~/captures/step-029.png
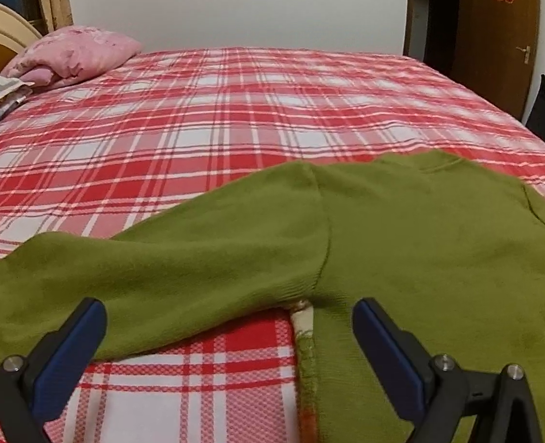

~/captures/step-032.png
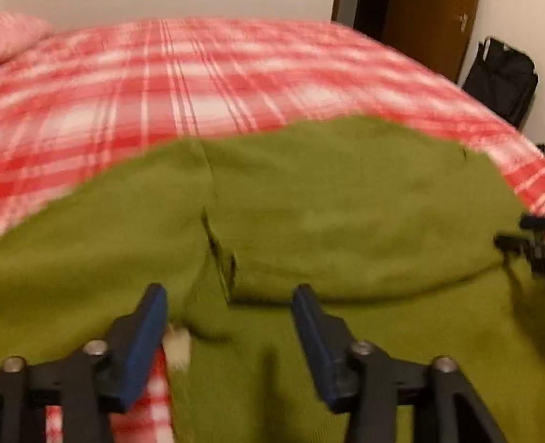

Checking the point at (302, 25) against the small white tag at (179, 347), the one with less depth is the small white tag at (179, 347).
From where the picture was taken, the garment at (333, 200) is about 232 millimetres away.
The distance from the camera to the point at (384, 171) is 275 millimetres.
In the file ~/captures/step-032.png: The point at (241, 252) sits 171 millimetres from the camera.
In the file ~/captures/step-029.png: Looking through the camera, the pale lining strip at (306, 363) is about 154 millimetres away.
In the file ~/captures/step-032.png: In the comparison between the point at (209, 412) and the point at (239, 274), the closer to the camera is the point at (209, 412).
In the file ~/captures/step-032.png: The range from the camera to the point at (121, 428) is 99 millimetres.
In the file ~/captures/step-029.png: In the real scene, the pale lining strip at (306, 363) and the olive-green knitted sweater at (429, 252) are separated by 144 millimetres, point to point.
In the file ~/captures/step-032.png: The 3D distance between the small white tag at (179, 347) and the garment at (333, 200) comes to 158 millimetres.
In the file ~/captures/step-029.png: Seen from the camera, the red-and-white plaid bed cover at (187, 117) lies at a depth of 420 millimetres.
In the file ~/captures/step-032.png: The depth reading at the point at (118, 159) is 240 millimetres.
